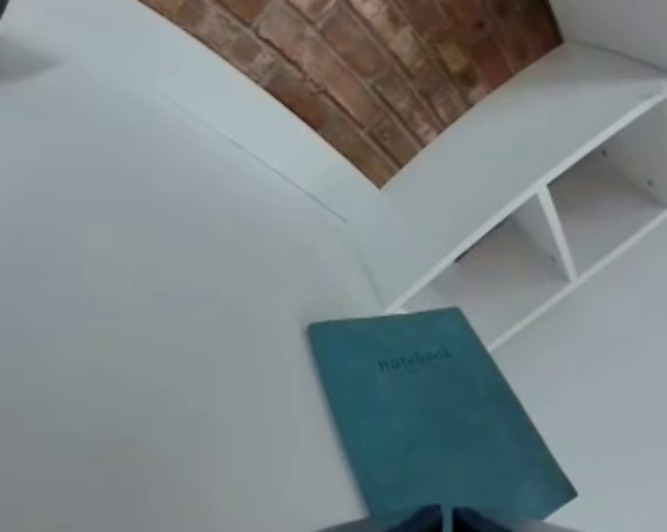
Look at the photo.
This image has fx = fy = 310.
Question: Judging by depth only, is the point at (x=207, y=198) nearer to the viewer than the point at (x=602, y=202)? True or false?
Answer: True

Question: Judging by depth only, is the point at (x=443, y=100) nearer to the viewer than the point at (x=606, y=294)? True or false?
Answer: True

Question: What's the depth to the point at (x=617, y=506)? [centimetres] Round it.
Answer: 36 centimetres

